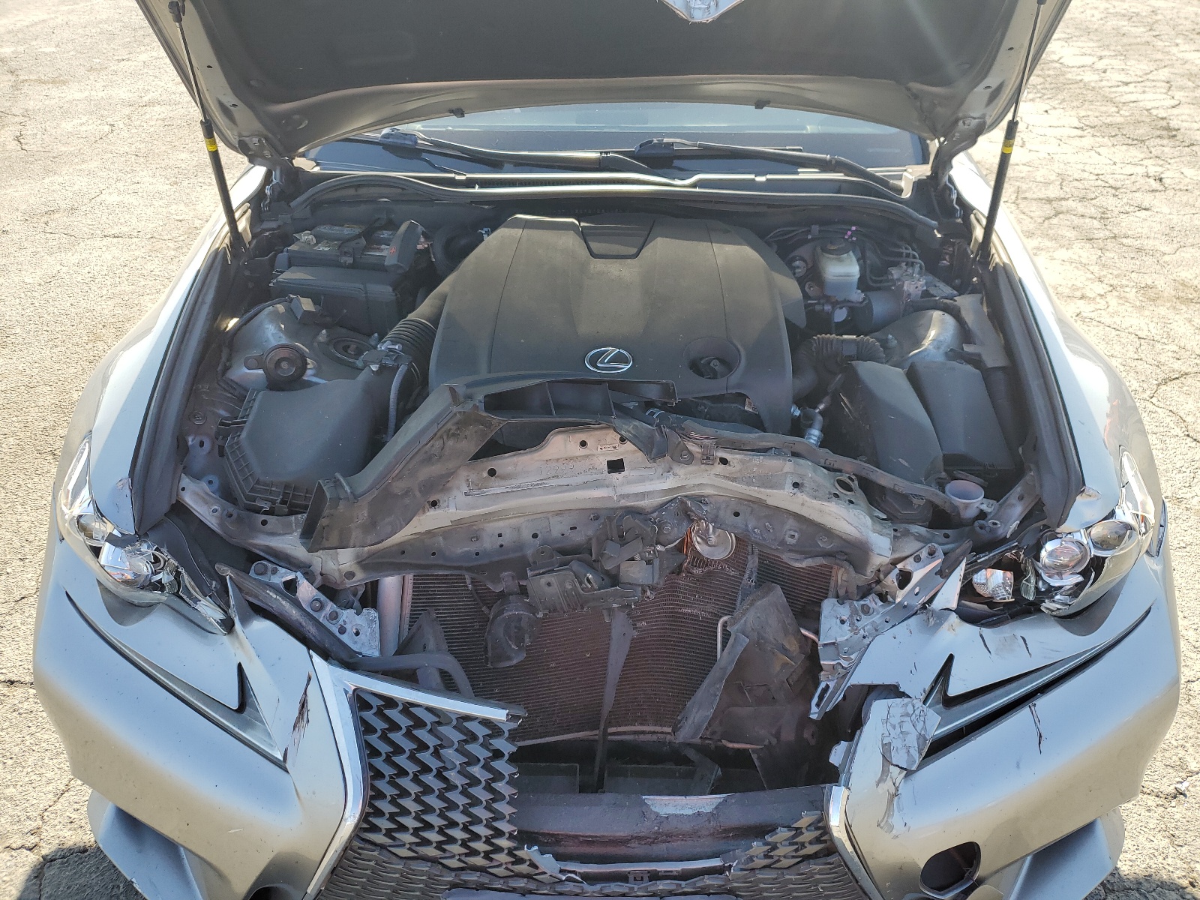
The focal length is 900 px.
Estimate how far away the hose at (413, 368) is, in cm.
162.4
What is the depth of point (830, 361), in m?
1.54
